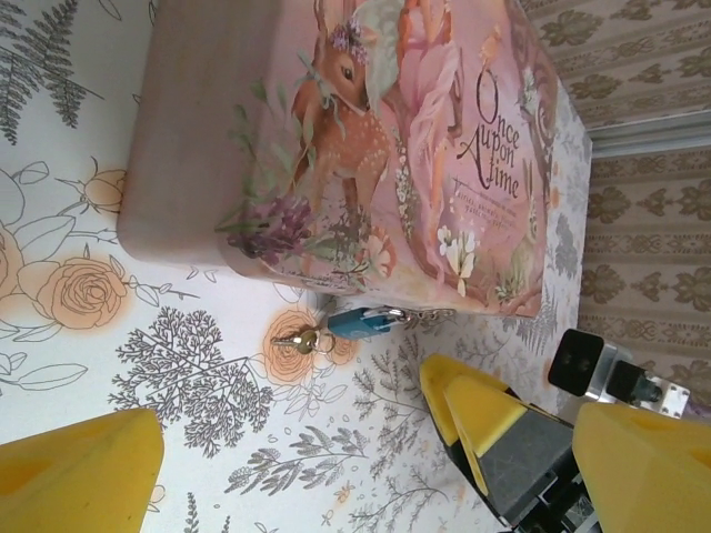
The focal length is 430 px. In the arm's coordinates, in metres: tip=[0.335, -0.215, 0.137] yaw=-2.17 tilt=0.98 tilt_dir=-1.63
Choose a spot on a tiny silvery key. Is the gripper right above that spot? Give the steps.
Tiny silvery key: at (298, 341)
Going straight down, the gripper lands at: (125, 355)
Gap right in the image ≈ 0.091 m
Gap up in the image ≈ -0.008 m, after correcting for the viewing angle (in raw pixels, the point is above the landing spot)
Image right, in the arm's axes = (cos(yaw), sin(yaw)) = (cos(-2.17), sin(-2.17)) = (-0.564, -0.826)
Image up, in the arm's axes = (-sin(yaw), cos(yaw)) = (0.826, -0.564)
Move = gap right × image right + gap up × image up = 0.091 × (-0.564, -0.826) + (-0.008) × (0.826, -0.564) = (-0.058, -0.071) m
Target = tip + move = (0.335, -0.215) + (-0.058, -0.071) = (0.277, -0.286) m
Distance to move = √((-0.058)² + (-0.071)²) = 0.092 m
Lined up (within 0.02 m)? 0.092 ≥ 0.02, so no
